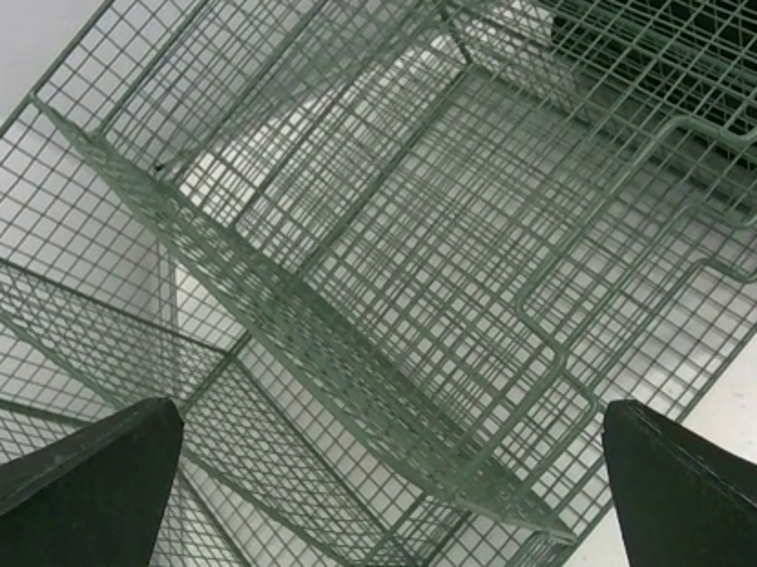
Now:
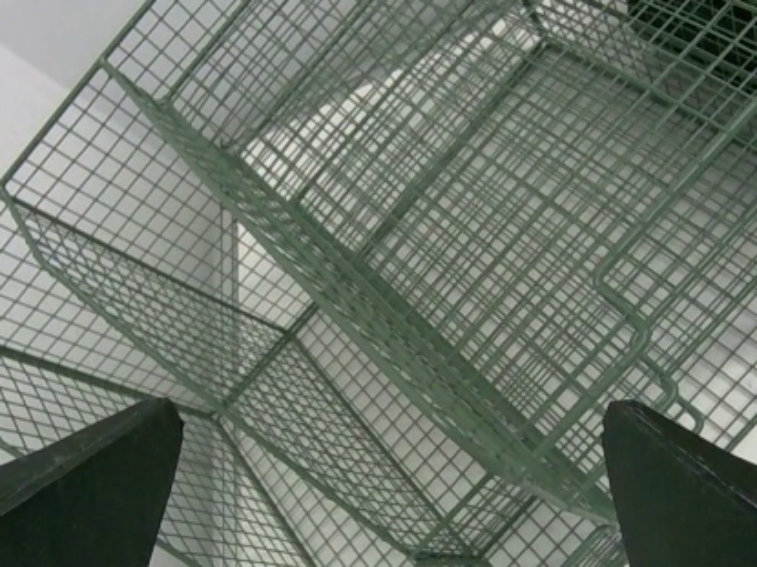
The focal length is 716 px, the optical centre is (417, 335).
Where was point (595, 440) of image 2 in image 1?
[528, 450]
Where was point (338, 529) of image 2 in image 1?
[285, 547]
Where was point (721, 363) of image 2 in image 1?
[643, 371]
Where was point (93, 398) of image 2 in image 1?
[32, 429]
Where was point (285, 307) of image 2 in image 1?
[225, 329]
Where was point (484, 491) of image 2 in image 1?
[425, 503]
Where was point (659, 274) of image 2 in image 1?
[584, 288]
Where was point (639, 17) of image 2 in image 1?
[557, 49]
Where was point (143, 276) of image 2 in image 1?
[79, 305]
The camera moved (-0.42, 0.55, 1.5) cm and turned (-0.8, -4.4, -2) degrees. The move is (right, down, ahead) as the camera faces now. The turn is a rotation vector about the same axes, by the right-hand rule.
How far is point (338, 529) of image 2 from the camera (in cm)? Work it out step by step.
Match in image 1: (285, 547)
Lens distortion: small
Without the rotation = (285, 547) rotated by (0.8, 4.4, 2) degrees = (335, 530)
Parallax in x = 335 - 338 = -3 px, too small to triangulate
Depth ≈ 48.8 cm
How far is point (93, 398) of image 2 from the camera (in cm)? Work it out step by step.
Match in image 1: (32, 429)
Lens distortion: small
Without the rotation = (32, 429) rotated by (0.8, 4.4, 2) degrees = (98, 404)
Parallax in y = 404 - 398 = 6 px, too small to triangulate
Depth ≈ 49.1 cm
